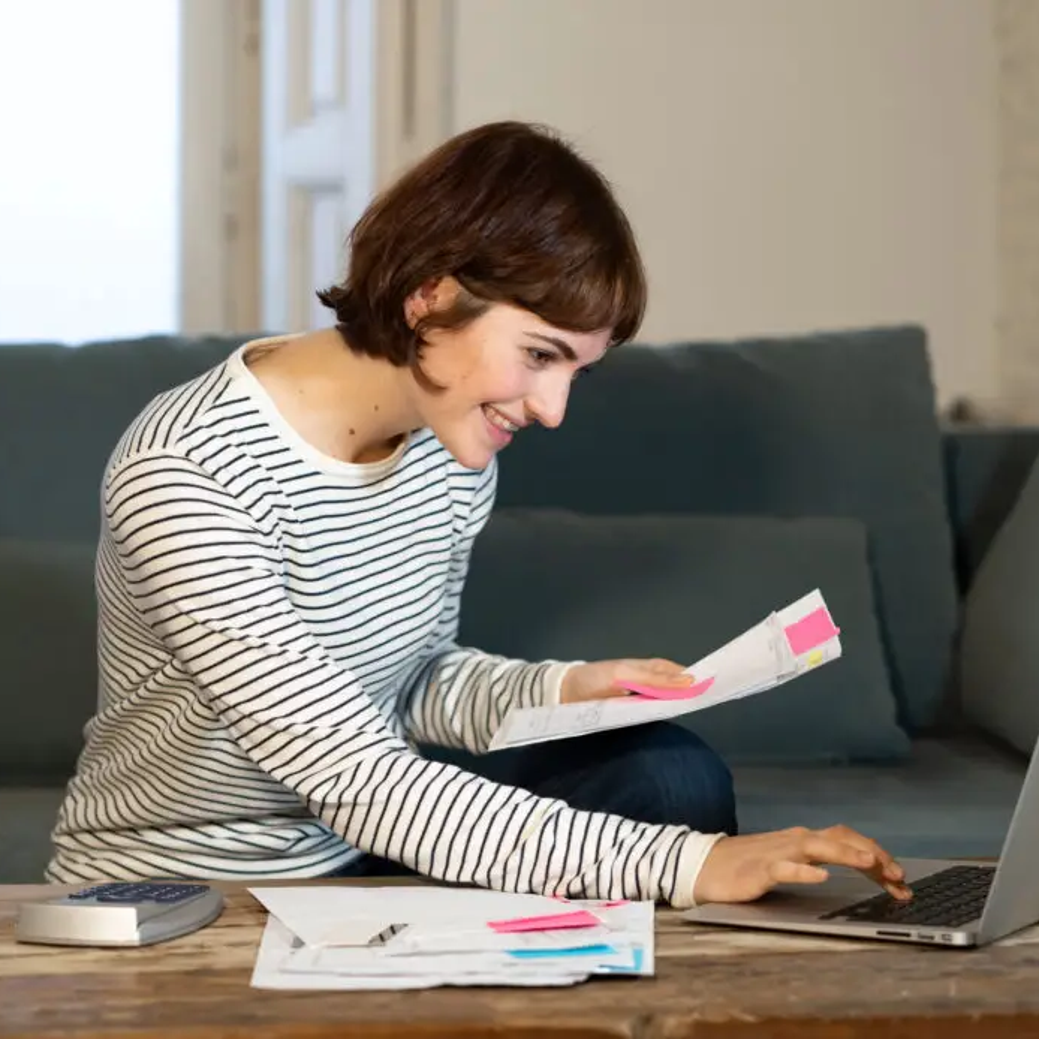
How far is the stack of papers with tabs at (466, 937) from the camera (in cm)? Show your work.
Opposite edges: (261, 937), (653, 937)
True size ≈ 25.2 cm
Apparent size = 653 - 261 = 392 px
Focal length ≈ 4310 px
Distance from the camera = focal length * true size / apparent size = 4310 * 25.2 / 392 = 277.1 cm
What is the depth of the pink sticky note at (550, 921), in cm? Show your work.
Opposite edges: (490, 928), (597, 917)
True size ≈ 7.1 cm
Apparent size = sqrt((597 - 490)^2 + (928 - 917)^2) = 108 px
Distance from the camera = focal length * true size / apparent size = 4310 * 7.1 / 108 = 283.3 cm
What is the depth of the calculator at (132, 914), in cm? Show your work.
Opposite edges: (17, 914), (220, 914)
True size ≈ 13.1 cm
Apparent size = 220 - 17 = 203 px
Distance from the camera = focal length * true size / apparent size = 4310 * 13.1 / 203 = 278.1 cm
